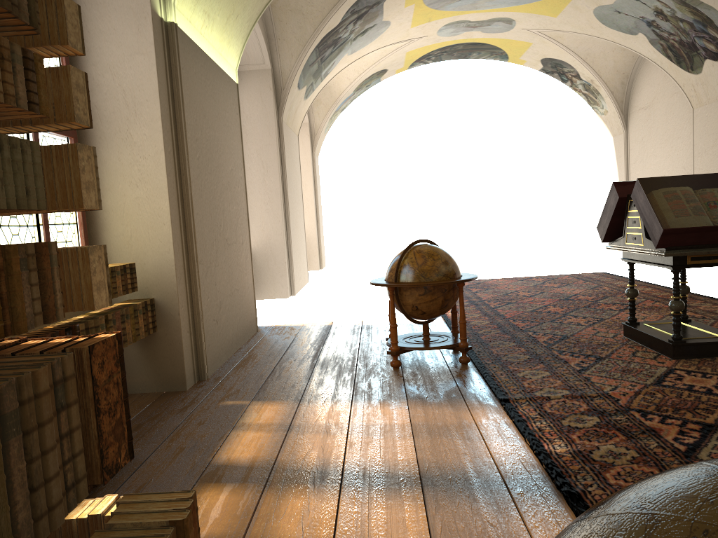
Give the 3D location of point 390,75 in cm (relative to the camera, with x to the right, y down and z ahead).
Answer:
(120, -775, 2334)

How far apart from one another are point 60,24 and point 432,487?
10.5 ft

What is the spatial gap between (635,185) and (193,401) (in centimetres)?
522

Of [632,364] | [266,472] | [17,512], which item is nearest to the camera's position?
[17,512]

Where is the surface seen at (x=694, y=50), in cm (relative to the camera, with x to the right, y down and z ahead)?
(852, -586, 1579)

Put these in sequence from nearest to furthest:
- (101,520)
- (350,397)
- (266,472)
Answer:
(101,520) < (266,472) < (350,397)

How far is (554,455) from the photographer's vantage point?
4251 mm

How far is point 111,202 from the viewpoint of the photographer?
6539mm

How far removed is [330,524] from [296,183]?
13.9 meters

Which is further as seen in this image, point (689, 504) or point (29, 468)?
point (29, 468)

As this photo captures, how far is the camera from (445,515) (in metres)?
3.56

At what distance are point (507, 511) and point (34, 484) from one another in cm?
252

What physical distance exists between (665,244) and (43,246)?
19.4 ft

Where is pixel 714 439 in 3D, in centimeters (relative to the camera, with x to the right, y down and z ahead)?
(250, 111, 436)

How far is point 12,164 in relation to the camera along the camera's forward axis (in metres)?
2.17

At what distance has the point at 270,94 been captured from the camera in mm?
14094

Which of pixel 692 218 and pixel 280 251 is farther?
pixel 280 251

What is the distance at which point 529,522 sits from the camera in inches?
135

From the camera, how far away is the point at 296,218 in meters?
16.3

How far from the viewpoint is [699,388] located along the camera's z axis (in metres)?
5.53

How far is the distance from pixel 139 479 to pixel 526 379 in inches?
147

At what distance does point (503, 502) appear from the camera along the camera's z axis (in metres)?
3.67

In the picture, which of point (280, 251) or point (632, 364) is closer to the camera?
point (632, 364)
